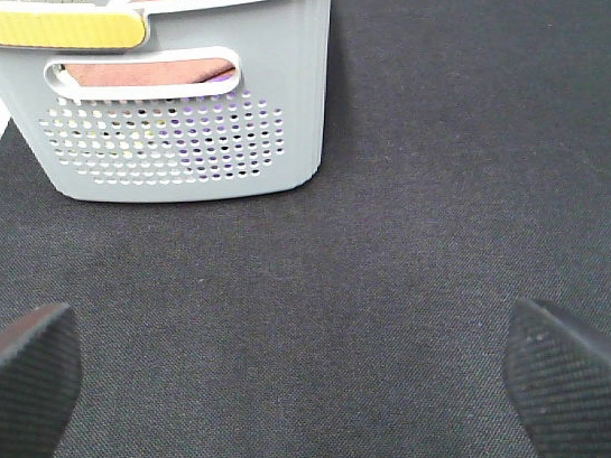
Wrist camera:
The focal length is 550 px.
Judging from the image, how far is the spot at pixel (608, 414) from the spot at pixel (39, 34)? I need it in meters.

~0.309 meters

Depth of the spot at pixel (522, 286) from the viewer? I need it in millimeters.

~396 millimeters

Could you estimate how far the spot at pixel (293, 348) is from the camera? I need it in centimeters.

~37.0 centimeters

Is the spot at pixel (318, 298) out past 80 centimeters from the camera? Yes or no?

No

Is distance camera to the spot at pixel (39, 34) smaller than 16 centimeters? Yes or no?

No

